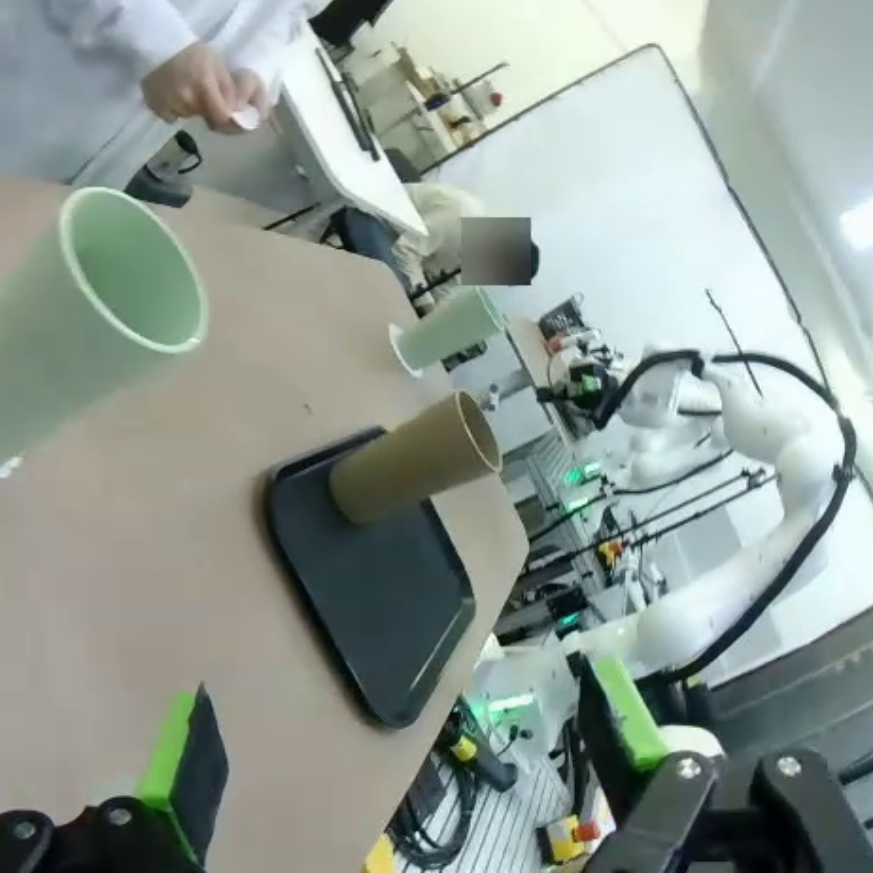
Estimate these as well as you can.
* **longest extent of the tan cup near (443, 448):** 17.1 cm.
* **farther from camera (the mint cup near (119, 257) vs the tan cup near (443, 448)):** The tan cup.
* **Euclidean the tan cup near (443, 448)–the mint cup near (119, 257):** 36.5 cm.
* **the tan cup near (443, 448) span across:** 7.0 cm.
